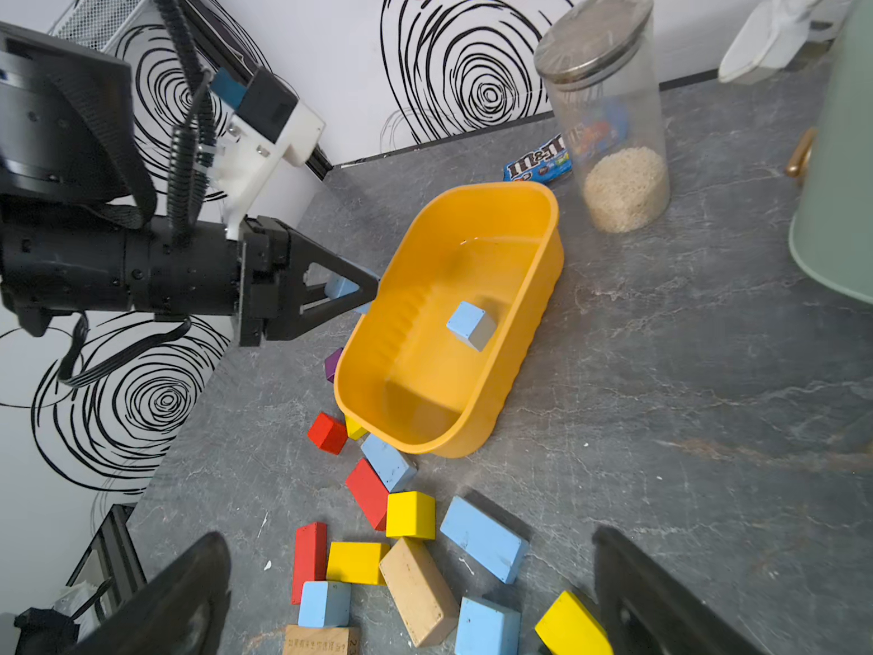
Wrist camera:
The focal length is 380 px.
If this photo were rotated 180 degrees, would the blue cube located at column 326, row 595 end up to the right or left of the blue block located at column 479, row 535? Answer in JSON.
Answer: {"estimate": "right"}
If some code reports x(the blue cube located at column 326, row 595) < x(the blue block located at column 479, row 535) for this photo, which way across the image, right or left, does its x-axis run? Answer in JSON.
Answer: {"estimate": "right"}
